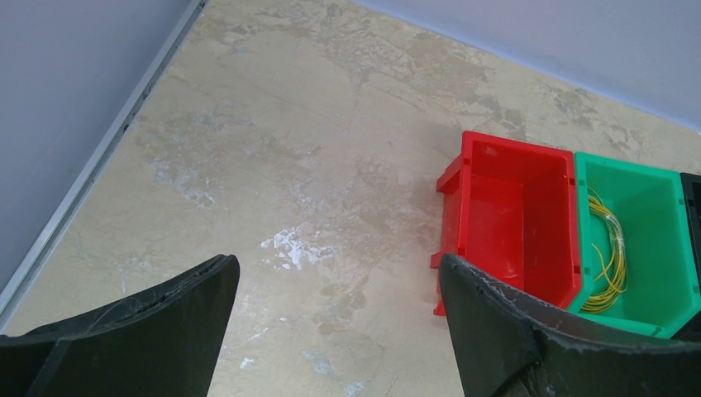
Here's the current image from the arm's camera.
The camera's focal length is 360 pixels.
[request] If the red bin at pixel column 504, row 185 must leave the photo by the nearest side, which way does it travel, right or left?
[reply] Right.
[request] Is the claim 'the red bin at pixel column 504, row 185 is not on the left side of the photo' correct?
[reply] Yes.
